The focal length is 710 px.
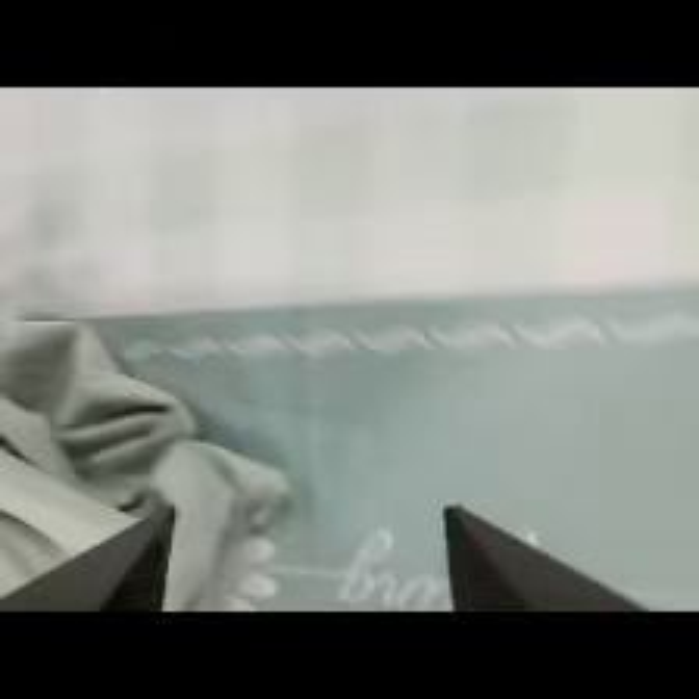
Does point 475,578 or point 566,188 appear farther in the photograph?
point 566,188

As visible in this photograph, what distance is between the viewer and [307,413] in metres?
0.35

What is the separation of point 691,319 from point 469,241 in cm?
9.1

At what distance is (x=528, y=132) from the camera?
0.29m

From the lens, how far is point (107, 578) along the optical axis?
145 mm

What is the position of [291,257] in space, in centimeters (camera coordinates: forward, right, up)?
(34.6, -0.6, 6.3)

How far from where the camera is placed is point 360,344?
337mm

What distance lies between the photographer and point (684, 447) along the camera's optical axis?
0.28 m

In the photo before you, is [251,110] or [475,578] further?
[251,110]

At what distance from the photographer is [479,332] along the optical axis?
0.31m

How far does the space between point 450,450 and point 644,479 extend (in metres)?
0.08

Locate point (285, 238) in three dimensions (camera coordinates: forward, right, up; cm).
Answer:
(34.6, -0.9, 7.3)

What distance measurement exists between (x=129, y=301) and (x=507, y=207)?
20.4 cm

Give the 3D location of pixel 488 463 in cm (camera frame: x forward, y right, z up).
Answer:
(31.7, 8.2, -3.3)

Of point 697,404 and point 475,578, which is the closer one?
point 475,578

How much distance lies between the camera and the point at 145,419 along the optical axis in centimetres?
37.4

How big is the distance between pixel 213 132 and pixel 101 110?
0.230ft

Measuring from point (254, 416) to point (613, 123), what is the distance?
20.7cm

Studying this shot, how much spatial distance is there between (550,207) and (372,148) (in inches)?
3.26

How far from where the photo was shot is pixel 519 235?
299mm

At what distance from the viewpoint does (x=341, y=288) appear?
1.106ft
